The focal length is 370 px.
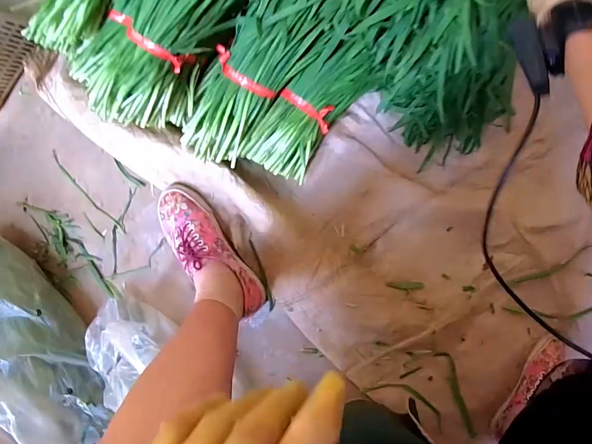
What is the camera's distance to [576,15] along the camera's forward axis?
18.8 cm

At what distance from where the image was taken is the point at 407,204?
0.571m

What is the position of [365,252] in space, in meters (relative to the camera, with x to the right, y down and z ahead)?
(0.110, 0.048, 0.581)

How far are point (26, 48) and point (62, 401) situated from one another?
0.691m

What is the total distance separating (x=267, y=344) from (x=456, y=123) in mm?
488

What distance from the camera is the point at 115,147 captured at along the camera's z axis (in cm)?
59.4

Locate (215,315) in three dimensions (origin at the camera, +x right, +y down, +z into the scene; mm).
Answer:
(-102, 115, 448)

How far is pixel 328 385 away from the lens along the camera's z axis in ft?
0.497

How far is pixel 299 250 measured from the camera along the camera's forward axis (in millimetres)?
546

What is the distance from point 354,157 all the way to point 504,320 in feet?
1.303

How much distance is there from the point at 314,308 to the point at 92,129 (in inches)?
19.71

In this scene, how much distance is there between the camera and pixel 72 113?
580 mm

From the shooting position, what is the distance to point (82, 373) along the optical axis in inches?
23.08

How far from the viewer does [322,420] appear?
0.134m

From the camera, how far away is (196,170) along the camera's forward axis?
575 millimetres

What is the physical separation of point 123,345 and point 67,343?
191 mm

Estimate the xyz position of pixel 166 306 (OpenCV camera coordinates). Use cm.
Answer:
(-23.8, 15.1, 64.1)
